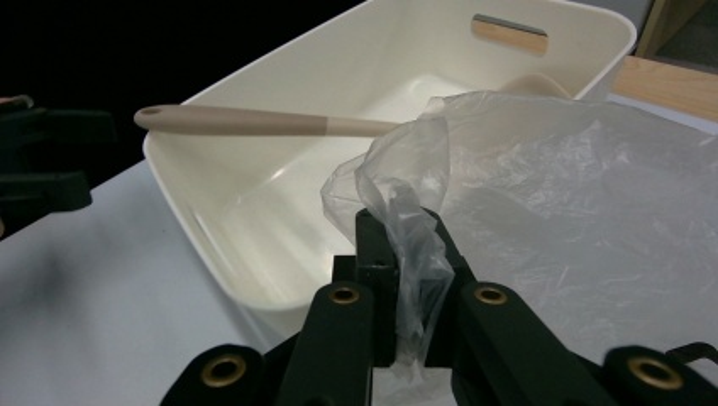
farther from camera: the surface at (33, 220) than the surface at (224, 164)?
yes
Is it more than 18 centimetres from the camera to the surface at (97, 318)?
yes
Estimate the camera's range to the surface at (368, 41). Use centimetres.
approximately 32.9 centimetres
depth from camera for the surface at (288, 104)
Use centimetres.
approximately 31.2 centimetres
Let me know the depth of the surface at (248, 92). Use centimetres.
approximately 28.6 centimetres
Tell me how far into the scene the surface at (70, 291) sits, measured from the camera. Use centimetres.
approximately 29.5 centimetres
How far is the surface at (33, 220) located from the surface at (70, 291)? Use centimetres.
approximately 12.8 centimetres
